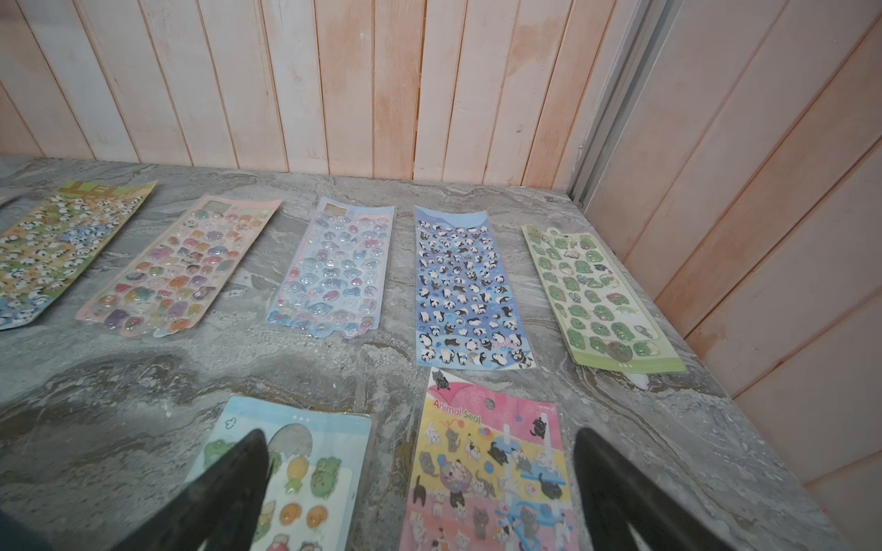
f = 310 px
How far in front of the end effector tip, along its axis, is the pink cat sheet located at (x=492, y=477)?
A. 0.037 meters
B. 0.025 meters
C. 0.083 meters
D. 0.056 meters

D

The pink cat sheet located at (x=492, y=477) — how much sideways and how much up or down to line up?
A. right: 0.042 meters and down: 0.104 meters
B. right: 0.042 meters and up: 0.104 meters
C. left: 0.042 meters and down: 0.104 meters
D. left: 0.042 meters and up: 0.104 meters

A

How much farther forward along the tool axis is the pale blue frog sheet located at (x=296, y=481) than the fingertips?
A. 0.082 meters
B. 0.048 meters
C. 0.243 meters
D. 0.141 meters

B

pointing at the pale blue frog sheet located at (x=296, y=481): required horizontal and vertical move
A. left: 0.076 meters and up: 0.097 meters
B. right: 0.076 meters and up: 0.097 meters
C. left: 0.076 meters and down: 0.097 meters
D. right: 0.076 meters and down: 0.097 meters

C

